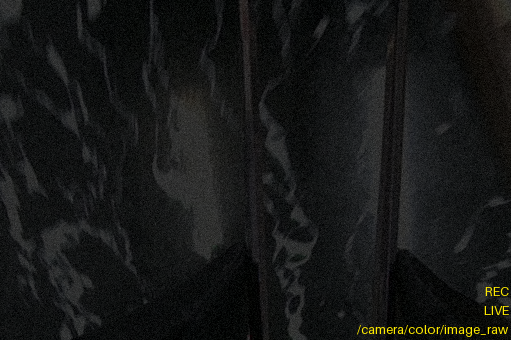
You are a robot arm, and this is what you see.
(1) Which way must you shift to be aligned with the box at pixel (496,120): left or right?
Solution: right
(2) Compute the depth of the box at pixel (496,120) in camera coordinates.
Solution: 27.3 cm
